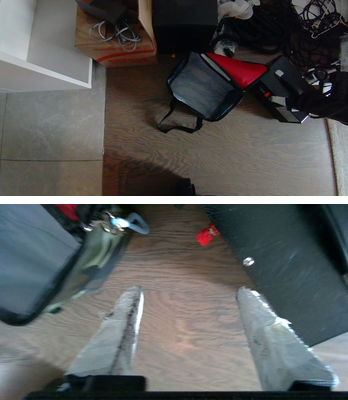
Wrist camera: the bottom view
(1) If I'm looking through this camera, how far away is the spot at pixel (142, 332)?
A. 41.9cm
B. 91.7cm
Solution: A
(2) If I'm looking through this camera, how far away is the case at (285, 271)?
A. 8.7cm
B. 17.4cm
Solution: B
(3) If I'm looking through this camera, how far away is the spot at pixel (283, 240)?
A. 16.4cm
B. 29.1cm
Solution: A
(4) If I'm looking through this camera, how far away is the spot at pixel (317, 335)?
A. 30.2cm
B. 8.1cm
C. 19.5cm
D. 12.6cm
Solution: C
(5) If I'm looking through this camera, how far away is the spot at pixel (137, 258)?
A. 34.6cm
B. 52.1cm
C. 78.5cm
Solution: A
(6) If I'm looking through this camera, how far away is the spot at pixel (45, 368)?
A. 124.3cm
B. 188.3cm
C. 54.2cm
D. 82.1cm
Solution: C
